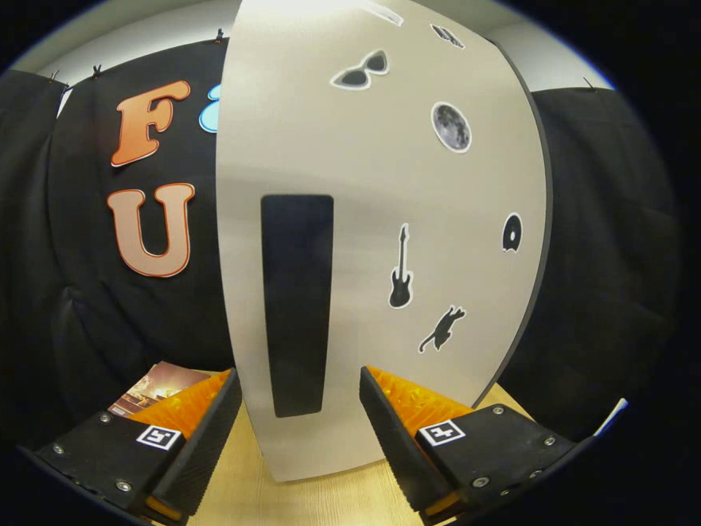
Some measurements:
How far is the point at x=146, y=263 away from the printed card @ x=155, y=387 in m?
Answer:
Around 0.41 m.
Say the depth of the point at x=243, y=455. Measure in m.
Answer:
Around 0.39 m.
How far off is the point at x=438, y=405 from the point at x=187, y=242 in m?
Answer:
Around 0.71 m.
